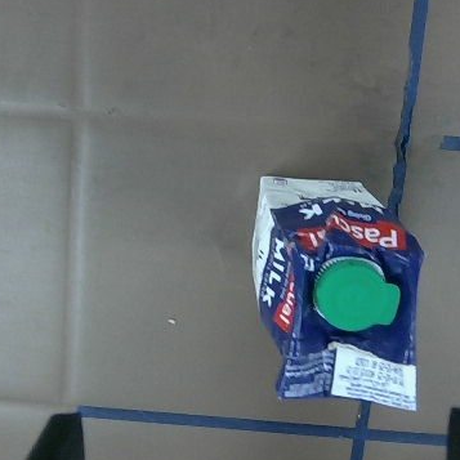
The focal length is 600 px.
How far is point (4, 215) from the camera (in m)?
0.449
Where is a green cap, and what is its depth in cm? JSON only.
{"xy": [353, 298], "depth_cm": 25.8}
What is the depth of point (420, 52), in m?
0.417
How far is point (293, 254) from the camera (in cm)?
26.4
